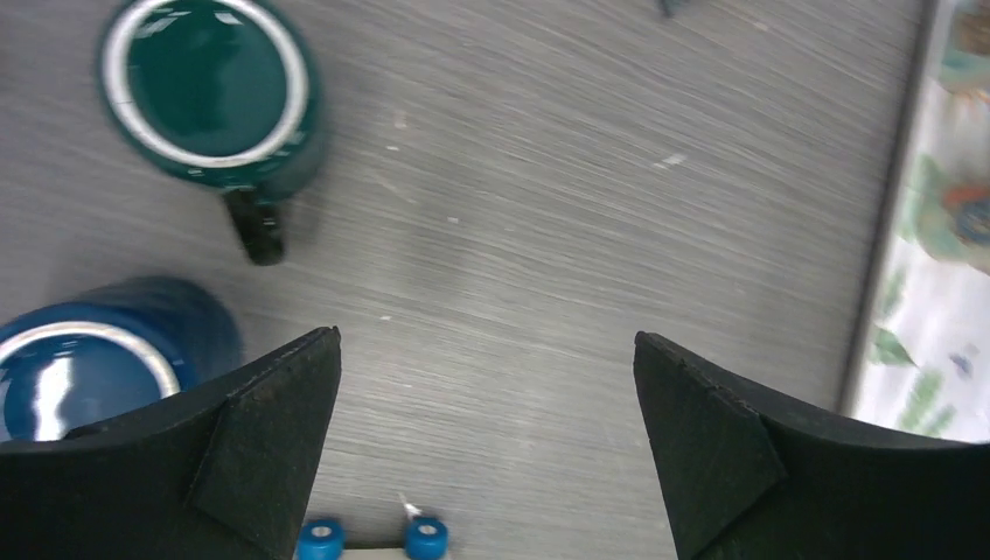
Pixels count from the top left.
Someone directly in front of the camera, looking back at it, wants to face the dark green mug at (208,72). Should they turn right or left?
Right
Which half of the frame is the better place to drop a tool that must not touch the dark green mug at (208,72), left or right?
Right
